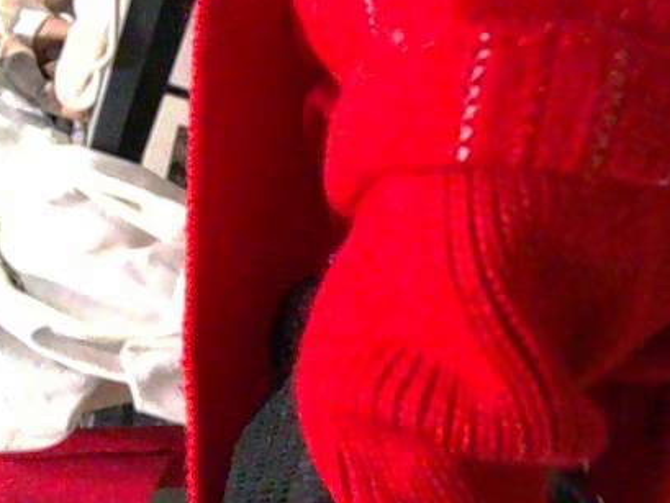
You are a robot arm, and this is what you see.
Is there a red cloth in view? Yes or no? yes
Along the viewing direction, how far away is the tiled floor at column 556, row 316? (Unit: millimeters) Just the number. not visible
